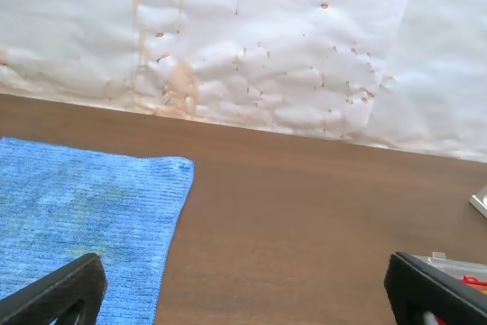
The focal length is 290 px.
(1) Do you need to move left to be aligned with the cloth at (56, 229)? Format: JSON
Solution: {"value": true}
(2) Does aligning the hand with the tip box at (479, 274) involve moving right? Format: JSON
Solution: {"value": true}
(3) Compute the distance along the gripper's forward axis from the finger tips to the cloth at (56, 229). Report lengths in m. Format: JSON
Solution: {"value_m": 0.162}
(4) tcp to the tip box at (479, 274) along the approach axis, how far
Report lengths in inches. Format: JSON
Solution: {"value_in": 7.4}
